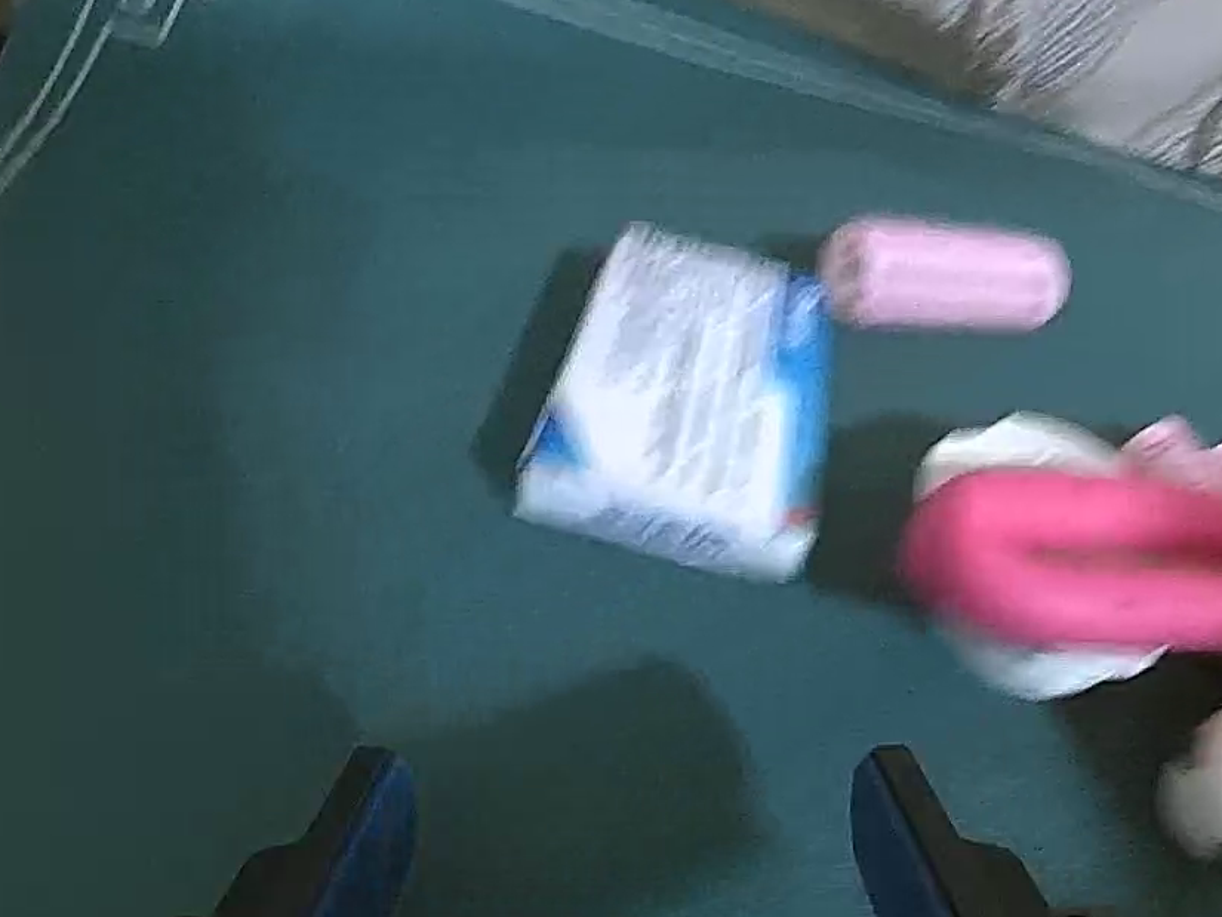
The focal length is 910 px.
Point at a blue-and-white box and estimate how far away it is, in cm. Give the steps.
Location: (679, 437)
Opposite edges: (564, 366), (823, 438)
Apparent span = √((823 − 564)² + (438 − 366)²) = 269 px
Actual span ≈ 5.6 cm
Distance from the camera = focal length × actual span / apparent span = 910 × 5.6 / 269 = 18.9 cm
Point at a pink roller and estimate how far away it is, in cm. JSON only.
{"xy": [885, 270], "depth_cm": 22.3}
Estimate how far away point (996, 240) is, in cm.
24.0
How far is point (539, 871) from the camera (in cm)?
13.3
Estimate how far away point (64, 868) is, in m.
0.115
